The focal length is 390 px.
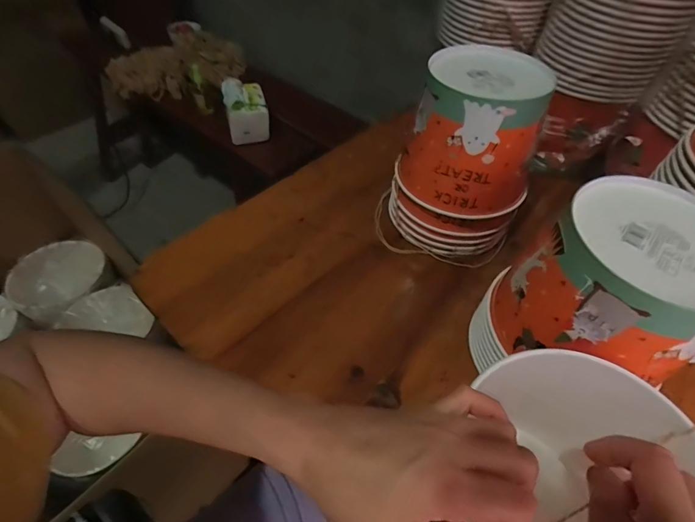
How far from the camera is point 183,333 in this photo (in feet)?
1.336

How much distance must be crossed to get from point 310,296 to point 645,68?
500 millimetres

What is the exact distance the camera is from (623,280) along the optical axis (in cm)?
25.6

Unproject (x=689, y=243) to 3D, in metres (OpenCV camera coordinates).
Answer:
(0.256, -0.013, 0.289)

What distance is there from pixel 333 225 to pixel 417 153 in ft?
0.493

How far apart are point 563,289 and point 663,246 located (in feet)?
0.257

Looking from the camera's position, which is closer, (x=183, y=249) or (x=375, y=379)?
(x=375, y=379)

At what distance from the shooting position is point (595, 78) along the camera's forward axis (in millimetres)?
496

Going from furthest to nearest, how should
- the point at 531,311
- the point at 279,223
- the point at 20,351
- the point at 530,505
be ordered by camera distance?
1. the point at 279,223
2. the point at 531,311
3. the point at 20,351
4. the point at 530,505

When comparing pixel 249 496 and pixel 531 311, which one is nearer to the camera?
pixel 531 311

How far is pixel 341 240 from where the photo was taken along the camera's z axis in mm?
512

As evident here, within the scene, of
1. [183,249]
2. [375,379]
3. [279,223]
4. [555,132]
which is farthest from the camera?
[555,132]

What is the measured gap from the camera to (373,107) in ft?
4.310

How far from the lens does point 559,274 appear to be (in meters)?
0.292

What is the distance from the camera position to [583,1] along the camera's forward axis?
1.516 feet

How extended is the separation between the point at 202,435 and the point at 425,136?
353 mm

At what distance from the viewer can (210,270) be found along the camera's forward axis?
0.447 m

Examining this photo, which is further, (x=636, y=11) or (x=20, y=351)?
(x=636, y=11)

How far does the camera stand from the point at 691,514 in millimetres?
174

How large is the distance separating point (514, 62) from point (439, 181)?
150mm

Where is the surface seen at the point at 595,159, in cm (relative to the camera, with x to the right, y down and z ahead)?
(36.2, -14.8, 56.5)

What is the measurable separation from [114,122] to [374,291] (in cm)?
139.1

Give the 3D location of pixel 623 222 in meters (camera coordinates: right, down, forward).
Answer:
(0.214, -0.030, 0.300)
